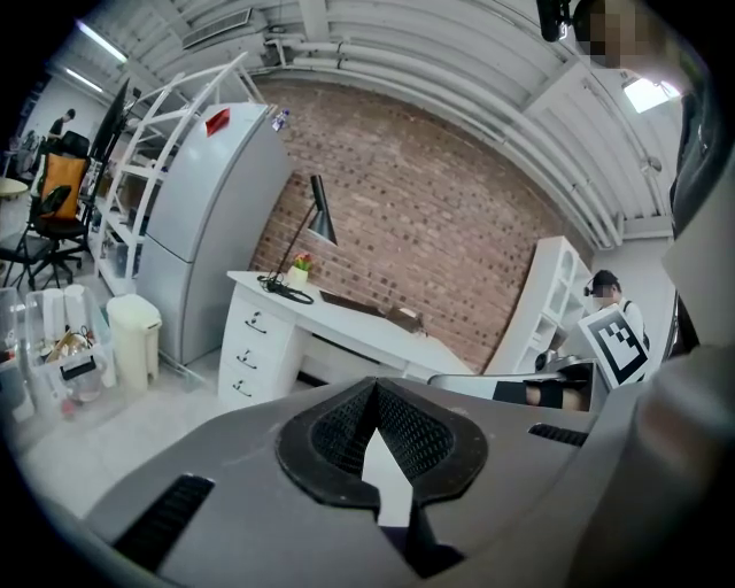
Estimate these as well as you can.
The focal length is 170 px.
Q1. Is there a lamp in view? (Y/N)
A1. Y

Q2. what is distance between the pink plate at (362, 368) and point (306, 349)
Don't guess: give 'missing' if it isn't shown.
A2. missing

